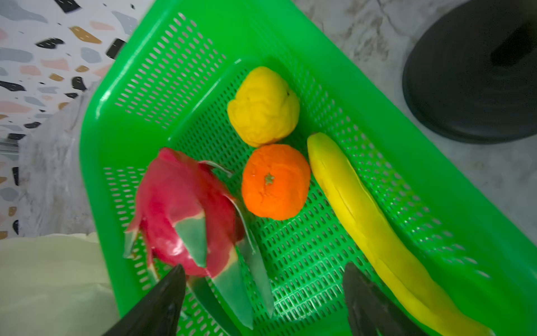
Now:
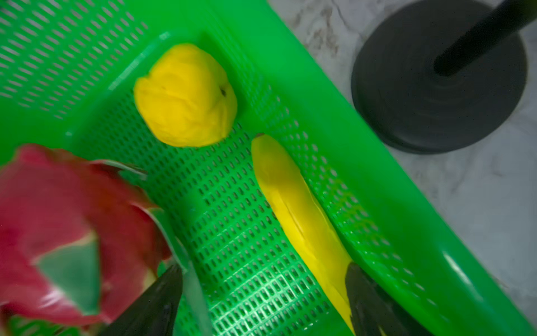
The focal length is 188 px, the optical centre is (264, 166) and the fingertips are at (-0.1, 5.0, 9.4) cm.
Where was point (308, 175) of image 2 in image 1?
[357, 164]
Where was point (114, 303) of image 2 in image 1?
[212, 262]
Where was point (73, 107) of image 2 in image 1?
[173, 120]
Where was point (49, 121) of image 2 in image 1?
[160, 130]
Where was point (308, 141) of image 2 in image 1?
[358, 133]
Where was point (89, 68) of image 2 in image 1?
[186, 91]
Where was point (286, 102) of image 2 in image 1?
[339, 103]
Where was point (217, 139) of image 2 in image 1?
[288, 130]
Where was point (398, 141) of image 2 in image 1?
[455, 132]
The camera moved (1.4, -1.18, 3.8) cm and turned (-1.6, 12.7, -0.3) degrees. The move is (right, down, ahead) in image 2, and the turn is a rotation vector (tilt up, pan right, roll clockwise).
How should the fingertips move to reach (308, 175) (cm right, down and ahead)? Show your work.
Same point in image 1: (357, 164)
Lens distortion: small, but non-square pixels can throw off triangulation
Depth ~ 13.4 cm
Right of the camera = (x - centre x) * depth / focal length = (308 - 264) * 13.4 / 188 = 3.1 cm
Down from the camera = (y - centre y) * depth / focal length = (175 - 166) * 13.4 / 188 = 0.6 cm
From the fingertips = (right, down, depth) - fingertips = (3.1, 0.6, 13.4) - (-0.1, 5.0, 9.4) = (3.2, -4.4, 4.0) cm
Between the fingers? no
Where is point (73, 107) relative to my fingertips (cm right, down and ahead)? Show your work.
Same point in image 1: (173, 120)
Lens distortion: small
Corrected for the turn = (173, 120) rotated by (1.6, -12.7, 0.3) degrees = (114, 106)
Shift in x = 114 - 73 = 41 px
Pixels from centre = 114 - 264 = -150 px
Depth = (focal length * move right - pixels from centre * move ahead) / shift = (188 * 1.4 - (-150) * 3.8) / 41 = (263.2 - (-570)) / 41 = 833.2 / 41 = 20.3 cm
Right of the camera ~ -20.7 cm
Down from the camera ~ -5.9 cm
From the fingertips = (right, down, depth) - fingertips = (-20.7, -5.9, 20.3) - (-0.1, 5.0, 9.4) = (-20.6, -10.9, 10.9) cm
Between the fingers? no
